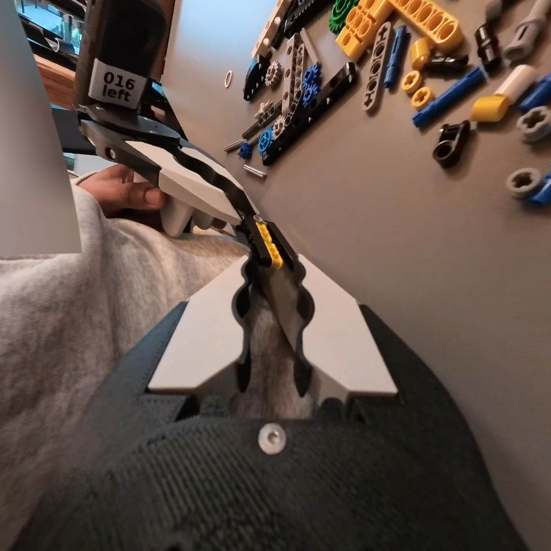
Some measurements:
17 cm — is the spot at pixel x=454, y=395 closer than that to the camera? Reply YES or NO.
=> YES
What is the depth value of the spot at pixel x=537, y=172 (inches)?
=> Depth: 3 in.
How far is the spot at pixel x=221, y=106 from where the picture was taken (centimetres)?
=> The spot at pixel x=221, y=106 sits about 28 cm away.
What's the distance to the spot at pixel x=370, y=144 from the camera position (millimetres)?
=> 124 mm or so.
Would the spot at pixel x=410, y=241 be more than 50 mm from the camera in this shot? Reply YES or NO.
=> YES
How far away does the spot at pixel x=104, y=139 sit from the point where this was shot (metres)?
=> Roughly 0.16 m.
